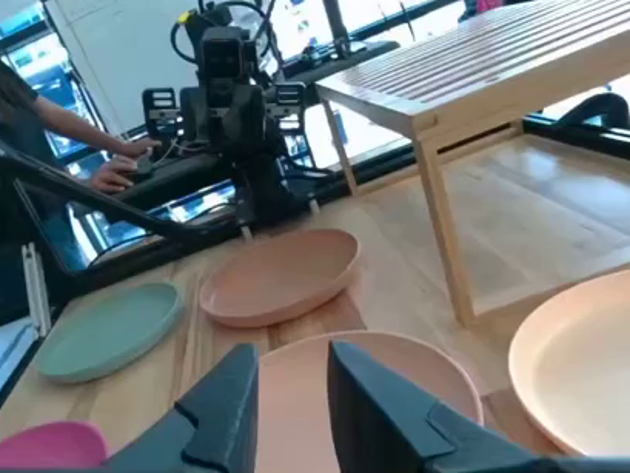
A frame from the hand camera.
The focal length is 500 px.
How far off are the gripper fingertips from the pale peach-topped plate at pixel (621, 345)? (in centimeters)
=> 30.2 centimeters
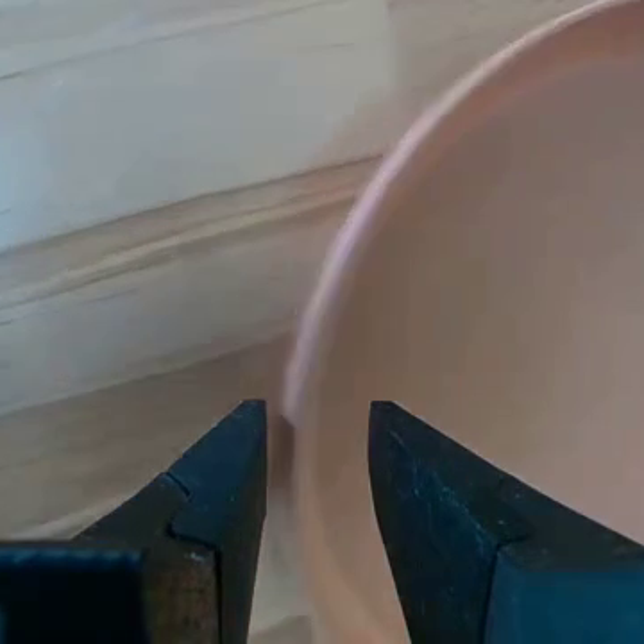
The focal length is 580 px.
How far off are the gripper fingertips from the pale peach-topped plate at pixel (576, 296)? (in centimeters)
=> 7.7 centimeters
